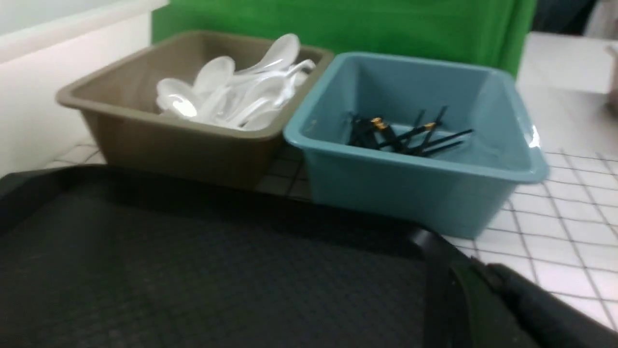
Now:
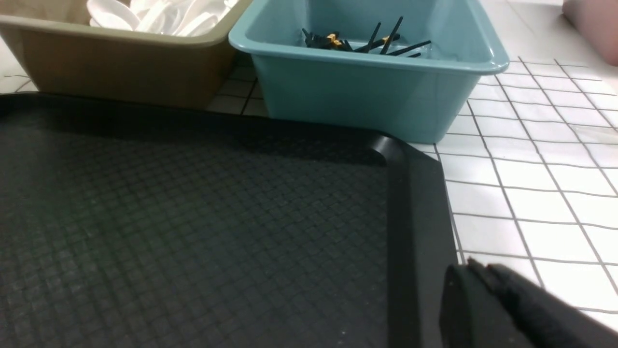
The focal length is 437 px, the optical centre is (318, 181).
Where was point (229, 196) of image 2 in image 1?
[270, 282]
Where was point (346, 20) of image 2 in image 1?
[391, 104]
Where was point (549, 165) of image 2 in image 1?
[589, 270]
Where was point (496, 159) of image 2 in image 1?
[535, 260]
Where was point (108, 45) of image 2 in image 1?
[175, 133]
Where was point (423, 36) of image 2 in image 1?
[466, 124]
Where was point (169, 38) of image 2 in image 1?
[229, 131]
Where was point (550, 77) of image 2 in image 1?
[593, 172]
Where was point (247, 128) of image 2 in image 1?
[291, 211]
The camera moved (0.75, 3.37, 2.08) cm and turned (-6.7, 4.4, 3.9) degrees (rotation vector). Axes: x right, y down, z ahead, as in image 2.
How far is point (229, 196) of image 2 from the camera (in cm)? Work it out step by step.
Same point in image 1: (270, 282)
Lens distortion: small
With the camera's turn undone = (270, 282) rotated by (6.7, -4.4, -3.9) degrees = (242, 234)
Shift in y = 234 − 196 = 38 px
Pixels from centre = 234 − 181 = 53 px
Depth = (focal length × move down − pixels from centre × move ahead) / shift = (437 × 3.37 − 53 × 2.08) / 38 = (1472.69 − 110.24) / 38 = 1362.45 / 38 = 35.9 cm
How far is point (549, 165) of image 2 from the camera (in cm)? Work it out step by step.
Same point in image 1: (589, 270)
Lens distortion: small
With the camera's turn undone = (589, 270) rotated by (6.7, -4.4, -3.9) degrees = (545, 199)
Shift in y = 199 − 165 = 34 px
Pixels from centre = 199 − 181 = 18 px
Depth = (focal length × move down − pixels from centre × move ahead) / shift = (437 × 3.37 − 18 × 2.08) / 34 = (1472.69 − 37.44) / 34 = 1435.25 / 34 = 42.2 cm
